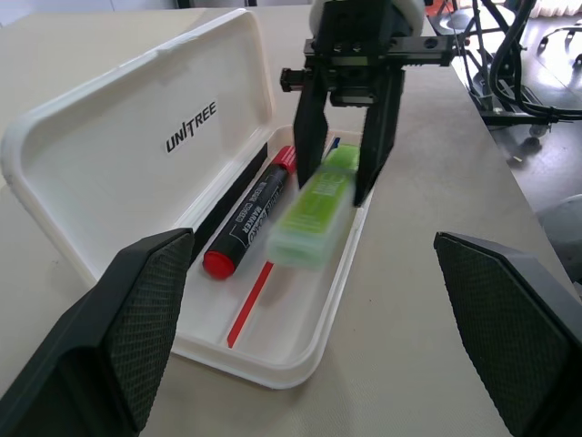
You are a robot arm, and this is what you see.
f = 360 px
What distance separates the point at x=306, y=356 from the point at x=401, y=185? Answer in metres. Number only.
0.15
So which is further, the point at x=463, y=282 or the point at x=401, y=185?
point at x=401, y=185
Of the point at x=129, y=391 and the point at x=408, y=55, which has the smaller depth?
point at x=129, y=391
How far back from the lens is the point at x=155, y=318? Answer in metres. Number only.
0.07
